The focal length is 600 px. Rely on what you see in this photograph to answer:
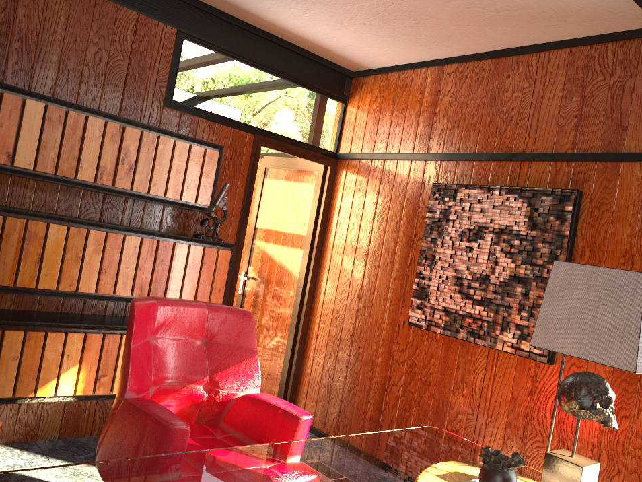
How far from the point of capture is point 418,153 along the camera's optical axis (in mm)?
3769

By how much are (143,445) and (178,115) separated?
212cm

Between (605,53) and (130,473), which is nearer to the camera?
(130,473)

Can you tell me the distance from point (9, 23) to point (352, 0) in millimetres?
1704

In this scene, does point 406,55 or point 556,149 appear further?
point 406,55

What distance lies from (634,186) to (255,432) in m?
2.04

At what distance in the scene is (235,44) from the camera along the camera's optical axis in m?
3.70

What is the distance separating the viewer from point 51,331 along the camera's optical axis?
2.89 metres

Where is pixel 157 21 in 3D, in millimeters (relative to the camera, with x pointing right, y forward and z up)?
(-923, 3360, 1243)

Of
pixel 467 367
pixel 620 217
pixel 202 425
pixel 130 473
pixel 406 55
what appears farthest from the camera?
pixel 406 55

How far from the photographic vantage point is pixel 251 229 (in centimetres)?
476

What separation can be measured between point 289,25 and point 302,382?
95.6 inches

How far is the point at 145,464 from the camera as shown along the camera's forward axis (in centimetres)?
157

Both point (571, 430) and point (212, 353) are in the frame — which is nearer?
point (212, 353)

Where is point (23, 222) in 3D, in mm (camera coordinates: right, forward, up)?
(-1360, 2728, 85)

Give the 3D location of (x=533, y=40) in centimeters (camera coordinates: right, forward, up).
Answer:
(115, 322, 108)

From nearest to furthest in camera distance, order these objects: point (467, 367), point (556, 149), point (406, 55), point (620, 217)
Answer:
point (620, 217) → point (556, 149) → point (467, 367) → point (406, 55)

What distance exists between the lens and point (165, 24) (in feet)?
11.1

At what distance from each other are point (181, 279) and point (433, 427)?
5.20ft

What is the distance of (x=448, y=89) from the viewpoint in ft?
12.1

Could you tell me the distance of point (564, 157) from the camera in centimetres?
305

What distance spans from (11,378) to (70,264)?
0.58 m

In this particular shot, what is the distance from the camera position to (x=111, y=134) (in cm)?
294
